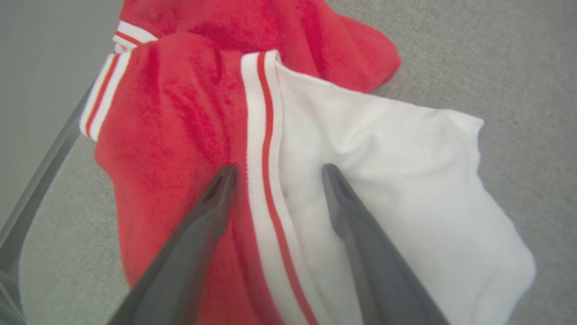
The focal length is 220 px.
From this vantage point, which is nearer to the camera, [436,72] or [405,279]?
[405,279]

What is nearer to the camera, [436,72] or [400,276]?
[400,276]

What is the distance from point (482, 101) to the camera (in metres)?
0.142

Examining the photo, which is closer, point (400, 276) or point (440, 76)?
point (400, 276)

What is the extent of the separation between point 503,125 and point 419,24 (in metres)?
0.090

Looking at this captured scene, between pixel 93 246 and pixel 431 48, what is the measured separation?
27.1 centimetres

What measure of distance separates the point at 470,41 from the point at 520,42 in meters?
0.042

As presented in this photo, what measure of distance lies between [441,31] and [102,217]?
0.273 metres

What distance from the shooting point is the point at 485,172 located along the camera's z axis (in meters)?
0.133

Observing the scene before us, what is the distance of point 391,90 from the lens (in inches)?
5.70

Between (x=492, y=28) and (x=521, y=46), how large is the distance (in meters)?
0.025

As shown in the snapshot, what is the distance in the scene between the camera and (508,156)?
13.4 cm

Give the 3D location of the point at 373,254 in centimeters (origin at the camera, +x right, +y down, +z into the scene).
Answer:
(2.6, 2.9, 6.4)

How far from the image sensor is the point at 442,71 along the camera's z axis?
5.78 inches

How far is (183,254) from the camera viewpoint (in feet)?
0.206

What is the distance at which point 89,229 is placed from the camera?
148 millimetres

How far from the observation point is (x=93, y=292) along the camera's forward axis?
0.463 feet

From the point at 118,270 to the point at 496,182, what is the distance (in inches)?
9.80

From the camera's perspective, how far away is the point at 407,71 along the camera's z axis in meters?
0.148

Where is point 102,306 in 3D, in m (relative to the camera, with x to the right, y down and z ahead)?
(-0.122, 0.101, 0.140)

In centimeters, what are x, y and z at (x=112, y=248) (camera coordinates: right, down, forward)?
(-11.5, 6.3, 14.3)
